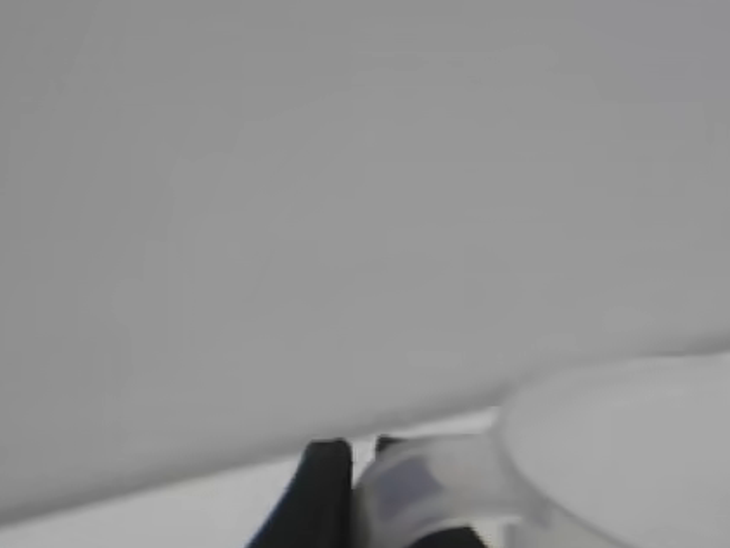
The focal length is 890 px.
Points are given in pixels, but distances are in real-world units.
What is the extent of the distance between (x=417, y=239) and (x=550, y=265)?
0.070 metres

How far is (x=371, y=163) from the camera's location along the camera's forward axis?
0.348m

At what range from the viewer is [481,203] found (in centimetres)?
37.5

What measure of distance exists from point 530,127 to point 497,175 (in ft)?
0.077

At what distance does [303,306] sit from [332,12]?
121mm

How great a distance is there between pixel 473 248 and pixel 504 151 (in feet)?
0.146

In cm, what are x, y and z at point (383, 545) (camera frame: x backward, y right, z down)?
(-9.9, 0.2, 3.0)

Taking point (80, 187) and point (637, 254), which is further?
point (637, 254)

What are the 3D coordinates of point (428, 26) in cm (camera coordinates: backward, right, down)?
(-32.2, 2.2, -8.8)

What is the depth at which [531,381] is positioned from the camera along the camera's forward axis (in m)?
0.427

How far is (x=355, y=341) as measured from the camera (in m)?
0.388

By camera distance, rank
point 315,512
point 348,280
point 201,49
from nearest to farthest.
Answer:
point 315,512 → point 201,49 → point 348,280

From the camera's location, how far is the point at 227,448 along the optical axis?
0.389m

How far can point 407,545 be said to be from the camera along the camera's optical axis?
9.2 cm

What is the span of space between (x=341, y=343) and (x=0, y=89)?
0.171 metres

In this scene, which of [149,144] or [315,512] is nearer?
[315,512]

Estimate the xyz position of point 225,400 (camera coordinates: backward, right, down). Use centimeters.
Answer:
(-37.8, -5.9, 5.4)

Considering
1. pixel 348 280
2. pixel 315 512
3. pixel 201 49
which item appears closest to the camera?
pixel 315 512

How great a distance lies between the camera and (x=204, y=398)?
374 mm

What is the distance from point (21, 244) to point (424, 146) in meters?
0.153

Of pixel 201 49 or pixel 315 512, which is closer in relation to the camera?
pixel 315 512

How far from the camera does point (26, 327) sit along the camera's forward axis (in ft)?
1.083

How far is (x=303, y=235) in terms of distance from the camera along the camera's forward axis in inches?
13.95
